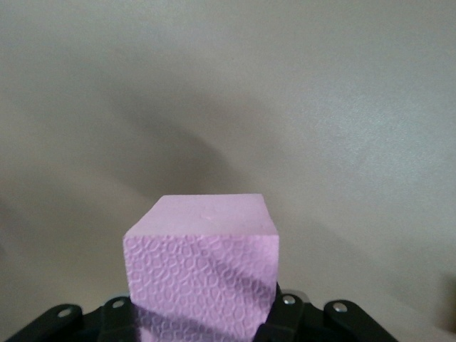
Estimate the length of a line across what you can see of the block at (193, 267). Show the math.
True span ≈ 6.0 cm
Edges: (126, 267), (277, 267)
Span in the image = 277 - 126 = 151 px
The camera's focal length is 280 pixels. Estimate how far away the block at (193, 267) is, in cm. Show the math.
Depth = focal length × true span / span in the image = 280 × 6.0 / 151 = 11.1 cm
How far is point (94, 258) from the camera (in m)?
0.317
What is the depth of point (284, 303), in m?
0.110
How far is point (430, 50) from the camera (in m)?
0.224
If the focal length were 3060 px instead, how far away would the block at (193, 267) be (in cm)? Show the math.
Depth = focal length × true span / span in the image = 3060 × 6.0 / 151 = 121.6 cm
